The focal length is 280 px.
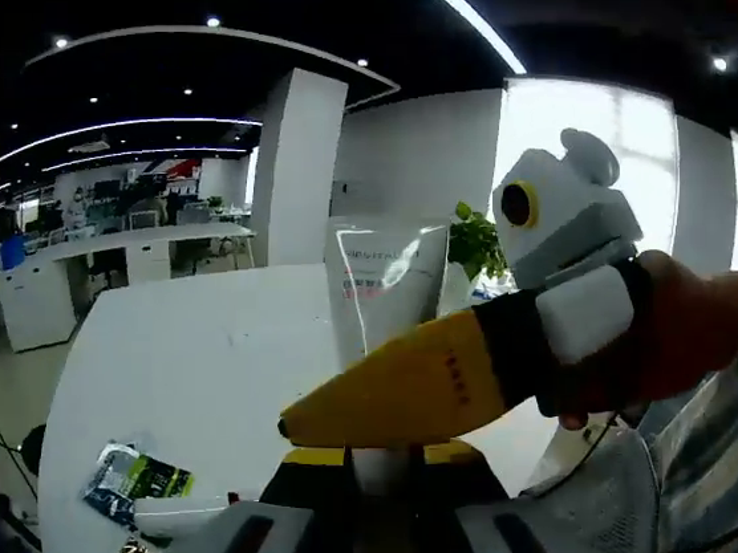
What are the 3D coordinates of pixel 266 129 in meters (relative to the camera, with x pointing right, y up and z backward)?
(-1.106, 1.613, -2.585)

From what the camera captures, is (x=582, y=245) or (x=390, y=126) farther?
(x=390, y=126)

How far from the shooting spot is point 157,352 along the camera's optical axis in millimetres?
453

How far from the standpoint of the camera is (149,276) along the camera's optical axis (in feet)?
5.64

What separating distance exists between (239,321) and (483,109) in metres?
2.83

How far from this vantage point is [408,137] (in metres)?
2.93

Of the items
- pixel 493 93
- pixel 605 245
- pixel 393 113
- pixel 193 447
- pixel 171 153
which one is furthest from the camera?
pixel 171 153

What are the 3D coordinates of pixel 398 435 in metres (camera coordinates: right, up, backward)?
(0.007, -0.036, -0.056)

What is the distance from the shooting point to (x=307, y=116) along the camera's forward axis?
8.110ft

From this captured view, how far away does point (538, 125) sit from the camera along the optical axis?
1931mm

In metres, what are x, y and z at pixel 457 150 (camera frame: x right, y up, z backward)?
(0.873, 1.296, -2.539)

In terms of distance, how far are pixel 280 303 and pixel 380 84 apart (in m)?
3.23

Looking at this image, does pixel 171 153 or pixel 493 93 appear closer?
pixel 493 93

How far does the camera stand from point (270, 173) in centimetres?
253.1

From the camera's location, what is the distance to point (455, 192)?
2.60m

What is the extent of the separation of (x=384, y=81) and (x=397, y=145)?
2.705 ft

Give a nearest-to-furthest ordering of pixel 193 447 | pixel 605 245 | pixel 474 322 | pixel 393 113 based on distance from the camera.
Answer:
pixel 474 322, pixel 605 245, pixel 193 447, pixel 393 113

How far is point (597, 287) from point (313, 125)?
3.02m

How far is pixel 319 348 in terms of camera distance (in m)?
0.58

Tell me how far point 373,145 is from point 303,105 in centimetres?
113.5

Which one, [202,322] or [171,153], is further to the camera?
[171,153]

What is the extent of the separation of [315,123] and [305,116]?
13.7 cm

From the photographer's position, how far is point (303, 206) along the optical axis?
2.78m
